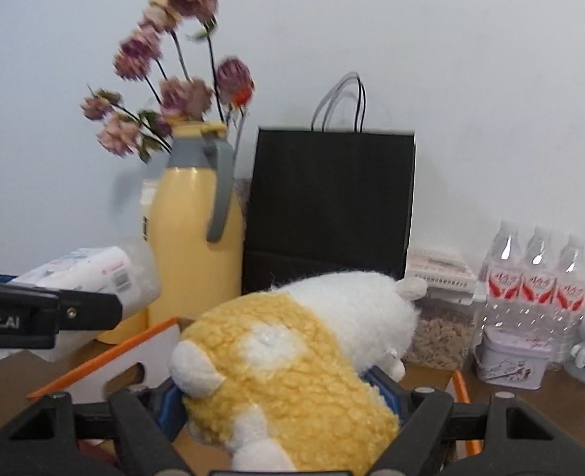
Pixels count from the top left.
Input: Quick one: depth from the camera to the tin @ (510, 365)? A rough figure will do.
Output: 43 centimetres
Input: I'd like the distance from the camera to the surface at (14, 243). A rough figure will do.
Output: 108 centimetres
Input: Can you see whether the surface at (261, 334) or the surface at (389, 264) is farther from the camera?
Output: the surface at (389, 264)
